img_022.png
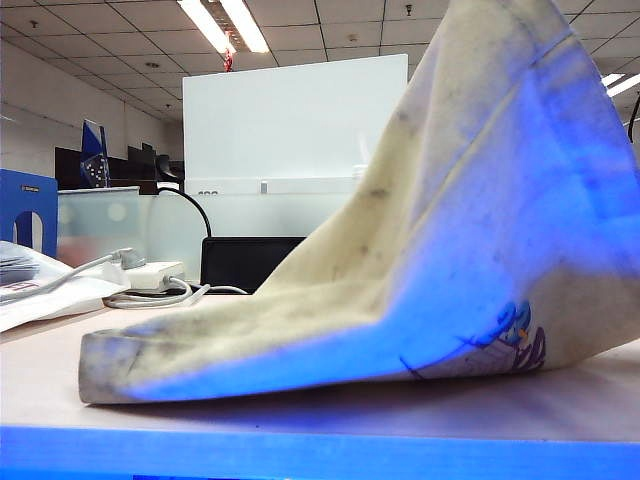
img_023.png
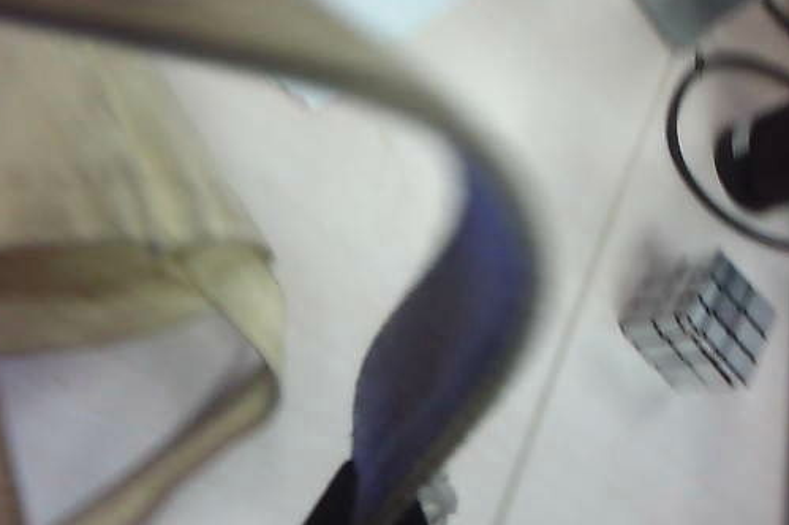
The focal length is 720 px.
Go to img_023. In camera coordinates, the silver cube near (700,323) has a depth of 42.7 cm.
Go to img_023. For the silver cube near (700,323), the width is 8.2 cm.
